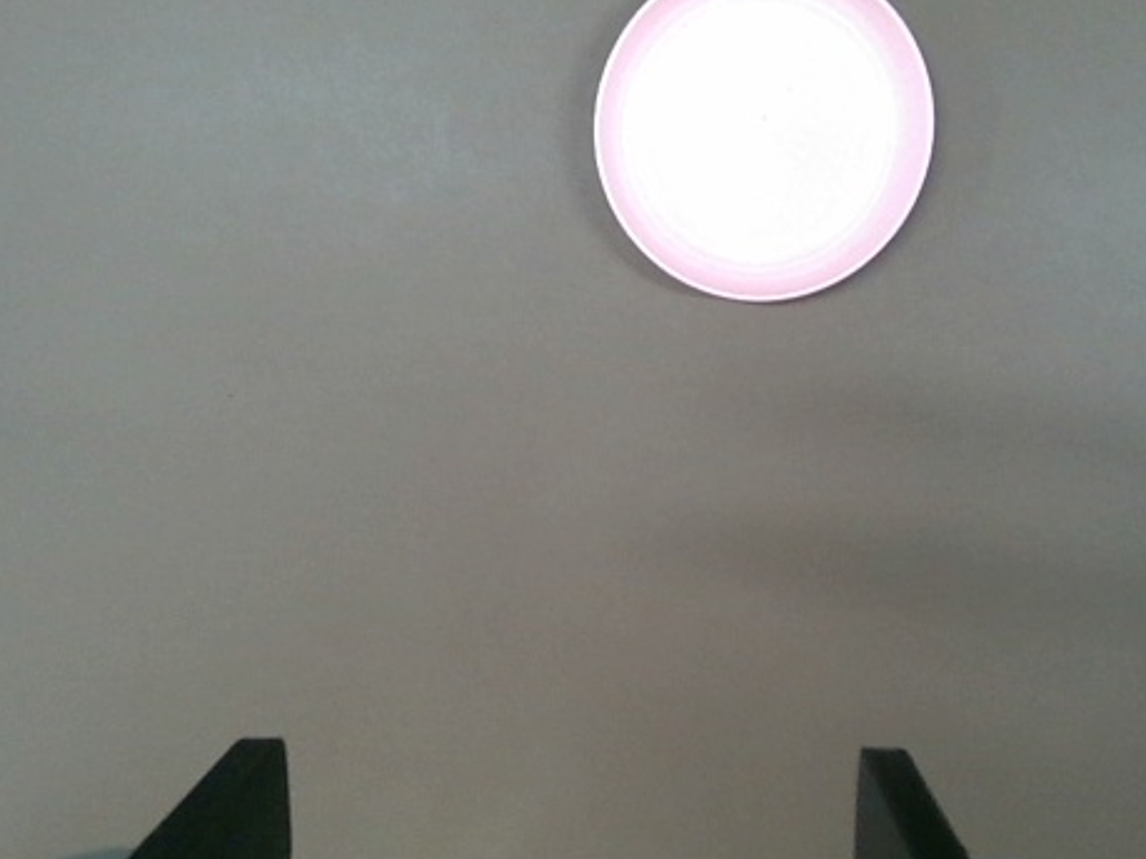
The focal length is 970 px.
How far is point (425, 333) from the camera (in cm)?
62.0
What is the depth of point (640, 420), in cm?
62.7
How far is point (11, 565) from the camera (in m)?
0.661
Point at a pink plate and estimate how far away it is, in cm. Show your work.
Location: (767, 128)
Edges: (592, 127), (935, 127)
Size in the image = 935 - 592 = 343 px
Actual size: about 20.0 cm
Distance from the camera = focal length * actual size / size in the image = 970 * 20.0 / 343 = 56.6 cm
